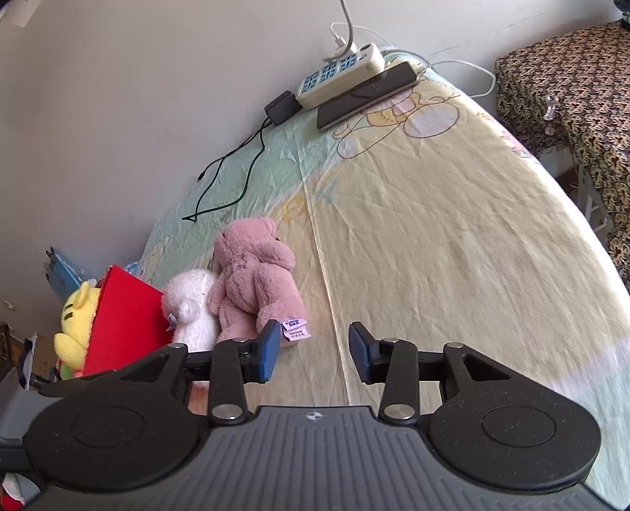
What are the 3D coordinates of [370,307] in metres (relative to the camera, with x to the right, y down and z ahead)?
(0.040, 0.039, 0.215)

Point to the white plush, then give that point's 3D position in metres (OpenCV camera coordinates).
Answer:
(190, 311), at (-0.120, 0.053, 0.260)

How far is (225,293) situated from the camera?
0.277 meters

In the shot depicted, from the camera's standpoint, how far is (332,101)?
42.6 cm

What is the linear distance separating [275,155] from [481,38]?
53.0 centimetres

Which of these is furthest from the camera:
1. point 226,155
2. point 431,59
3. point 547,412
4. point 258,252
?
point 226,155

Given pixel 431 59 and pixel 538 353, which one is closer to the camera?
pixel 538 353

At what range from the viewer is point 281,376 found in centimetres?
23.1

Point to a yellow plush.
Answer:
(76, 322)

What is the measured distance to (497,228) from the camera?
17.9 cm

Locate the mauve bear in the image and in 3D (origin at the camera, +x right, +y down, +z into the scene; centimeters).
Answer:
[252,283], at (-5.7, 2.4, 25.5)

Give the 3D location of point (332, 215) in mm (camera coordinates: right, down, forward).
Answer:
(16, -40, 296)

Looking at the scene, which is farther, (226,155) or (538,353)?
(226,155)

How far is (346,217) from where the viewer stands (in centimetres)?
28.1

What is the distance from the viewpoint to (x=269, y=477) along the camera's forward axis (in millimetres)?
38

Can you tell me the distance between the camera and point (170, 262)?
52.5 centimetres

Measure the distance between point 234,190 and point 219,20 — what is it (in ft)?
1.146

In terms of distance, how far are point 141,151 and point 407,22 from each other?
0.662 meters

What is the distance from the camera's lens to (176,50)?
1.428ft

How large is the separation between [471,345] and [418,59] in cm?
44.0
